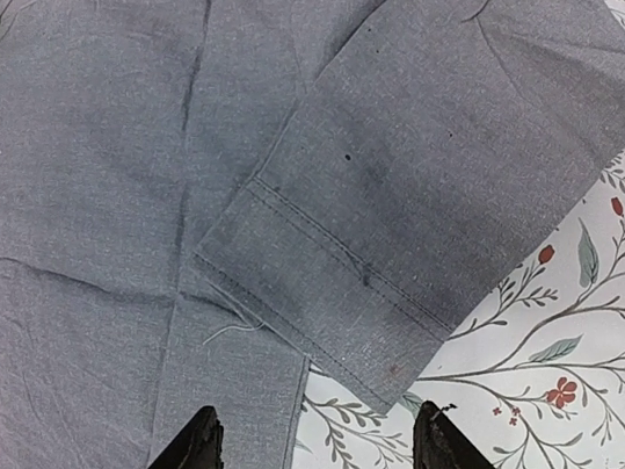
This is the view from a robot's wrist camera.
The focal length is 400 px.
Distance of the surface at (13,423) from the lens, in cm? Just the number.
20.3
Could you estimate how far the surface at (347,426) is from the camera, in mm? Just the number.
170
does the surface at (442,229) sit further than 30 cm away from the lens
no
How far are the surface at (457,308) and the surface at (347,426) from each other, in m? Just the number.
0.075
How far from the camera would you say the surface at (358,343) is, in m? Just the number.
0.175
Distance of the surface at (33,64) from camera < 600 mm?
yes
